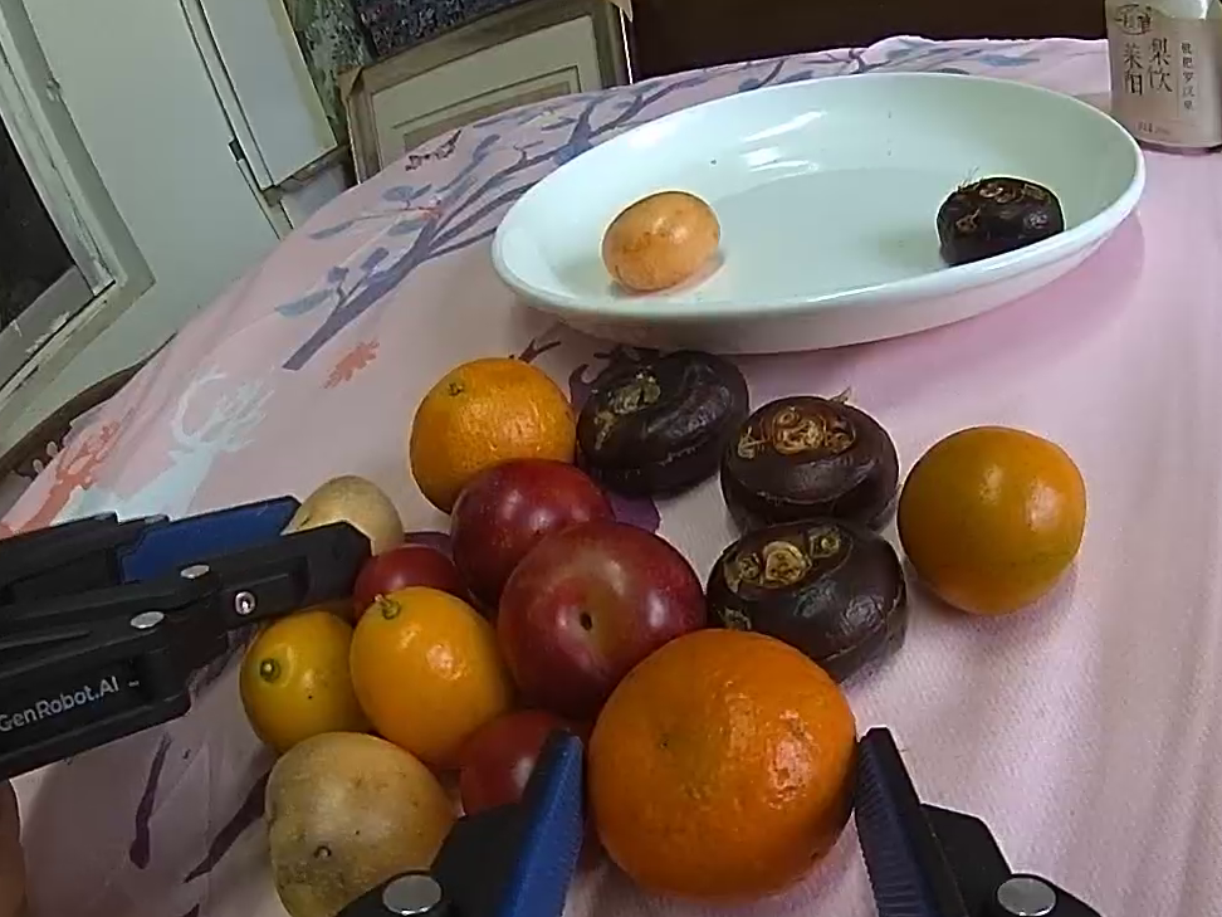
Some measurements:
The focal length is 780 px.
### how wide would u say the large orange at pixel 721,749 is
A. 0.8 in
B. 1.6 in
B

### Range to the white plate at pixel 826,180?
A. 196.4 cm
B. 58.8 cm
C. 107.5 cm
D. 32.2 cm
D

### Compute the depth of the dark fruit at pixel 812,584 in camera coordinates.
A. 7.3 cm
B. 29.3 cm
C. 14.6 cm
C

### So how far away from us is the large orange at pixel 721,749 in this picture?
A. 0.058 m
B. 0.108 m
B

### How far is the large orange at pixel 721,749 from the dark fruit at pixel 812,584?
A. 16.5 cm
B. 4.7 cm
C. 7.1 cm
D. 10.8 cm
B

